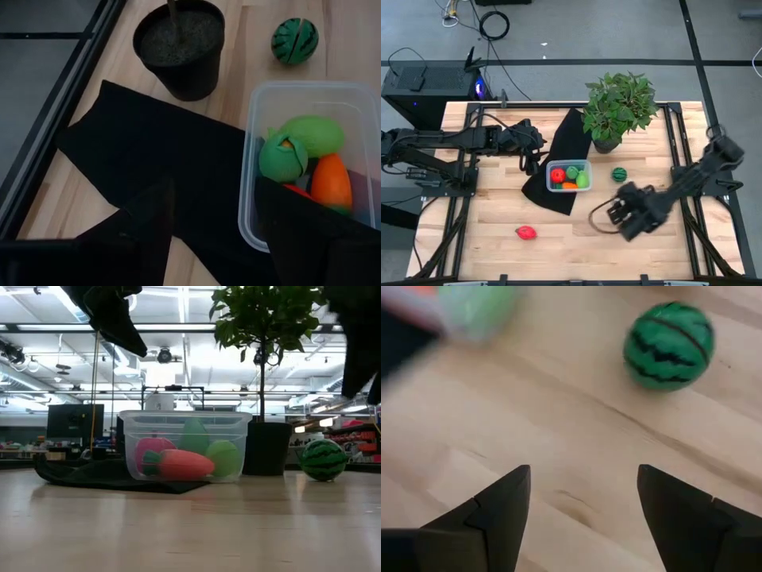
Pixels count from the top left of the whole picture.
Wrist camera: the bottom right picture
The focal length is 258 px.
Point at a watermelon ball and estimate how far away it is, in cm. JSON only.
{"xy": [668, 346], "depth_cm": 15.4}
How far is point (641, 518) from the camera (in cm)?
19.0
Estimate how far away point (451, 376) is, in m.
0.21
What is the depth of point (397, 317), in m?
0.22
